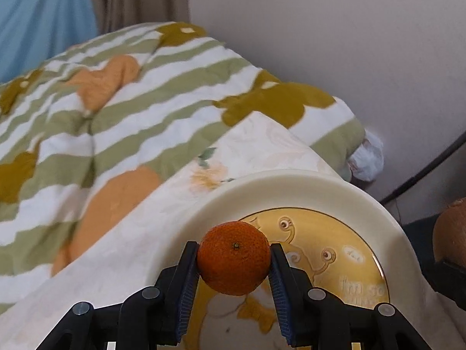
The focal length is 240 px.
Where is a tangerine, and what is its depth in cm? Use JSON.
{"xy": [233, 252], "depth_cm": 9.8}
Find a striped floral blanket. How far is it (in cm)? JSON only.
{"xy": [51, 154], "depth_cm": 34.4}
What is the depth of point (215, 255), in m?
0.098
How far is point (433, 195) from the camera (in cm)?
52.4
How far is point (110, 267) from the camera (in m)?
0.160
